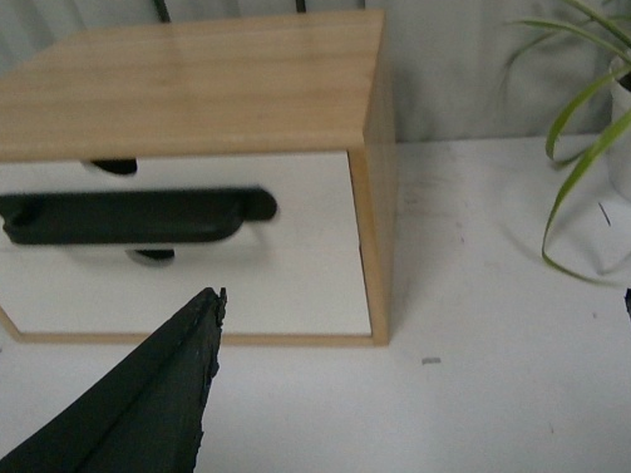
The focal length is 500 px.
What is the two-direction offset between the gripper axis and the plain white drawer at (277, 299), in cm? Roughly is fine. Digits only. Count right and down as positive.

-8, 22

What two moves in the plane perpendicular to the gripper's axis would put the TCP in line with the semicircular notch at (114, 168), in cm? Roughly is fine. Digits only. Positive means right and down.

-18, 10

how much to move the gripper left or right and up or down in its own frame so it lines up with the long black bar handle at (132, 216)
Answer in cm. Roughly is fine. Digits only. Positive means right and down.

-16, 12

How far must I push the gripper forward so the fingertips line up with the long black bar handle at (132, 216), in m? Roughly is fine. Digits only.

0.20

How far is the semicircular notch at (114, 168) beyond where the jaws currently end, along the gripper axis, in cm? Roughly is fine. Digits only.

22

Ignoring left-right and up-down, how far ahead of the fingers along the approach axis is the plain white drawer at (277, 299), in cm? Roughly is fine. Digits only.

23

